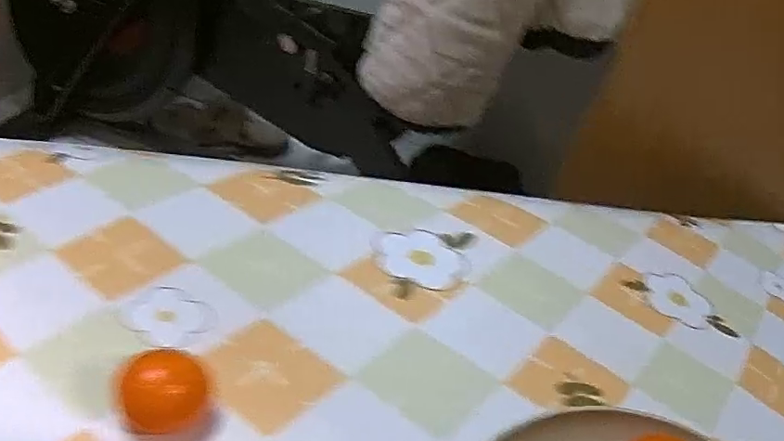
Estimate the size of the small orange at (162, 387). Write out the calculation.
True size ≈ 3.3 cm
Opposite edges: (156, 350), (171, 431)
Apparent size = √((171 − 156)² + (431 − 350)²) = 82 px
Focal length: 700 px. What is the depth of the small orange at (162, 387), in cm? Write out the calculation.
Distance from the camera = focal length × true size / apparent size = 700 × 3.3 / 82 = 28.2 cm
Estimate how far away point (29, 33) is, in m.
1.113
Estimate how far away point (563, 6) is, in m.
0.734
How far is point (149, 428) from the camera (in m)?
0.259
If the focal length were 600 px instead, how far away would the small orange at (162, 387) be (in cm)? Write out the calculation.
Distance from the camera = focal length × true size / apparent size = 600 × 3.3 / 82 = 24.1 cm
